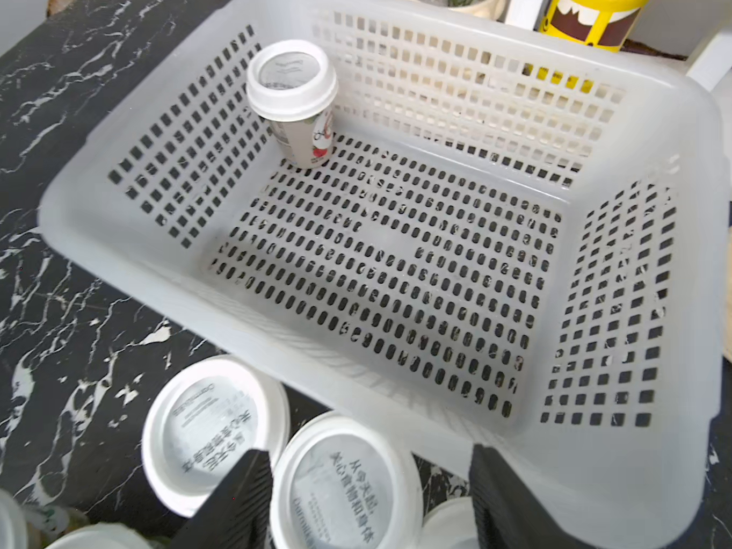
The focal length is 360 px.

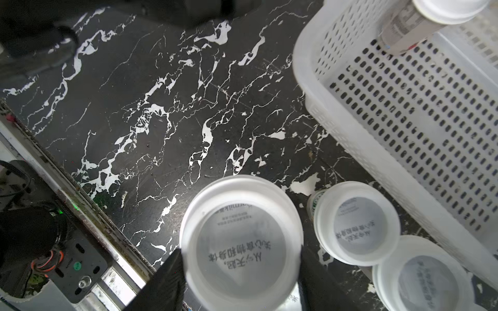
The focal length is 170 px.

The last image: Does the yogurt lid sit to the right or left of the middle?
right

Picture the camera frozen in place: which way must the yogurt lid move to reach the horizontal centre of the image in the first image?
right

